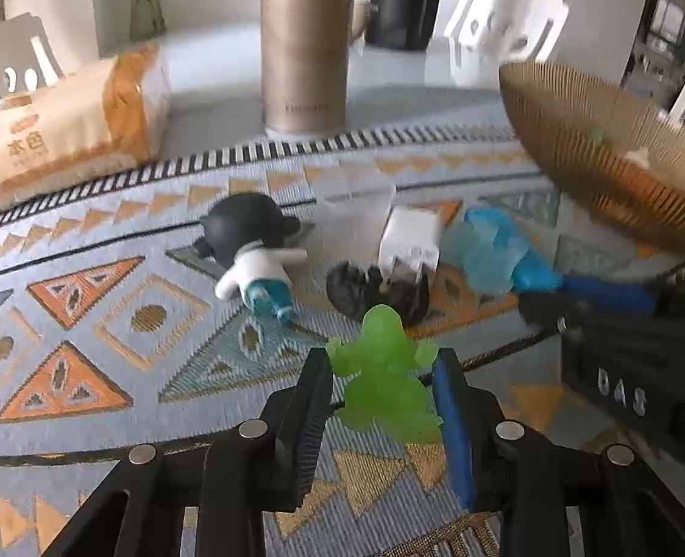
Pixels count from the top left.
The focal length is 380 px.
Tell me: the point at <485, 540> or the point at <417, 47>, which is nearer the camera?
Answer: The point at <485, 540>
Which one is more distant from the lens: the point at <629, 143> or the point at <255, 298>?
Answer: The point at <629, 143>
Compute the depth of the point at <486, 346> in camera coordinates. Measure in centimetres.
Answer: About 16 cm
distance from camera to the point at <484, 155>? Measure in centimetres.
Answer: About 28 cm
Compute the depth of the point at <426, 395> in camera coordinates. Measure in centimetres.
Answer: About 11 cm
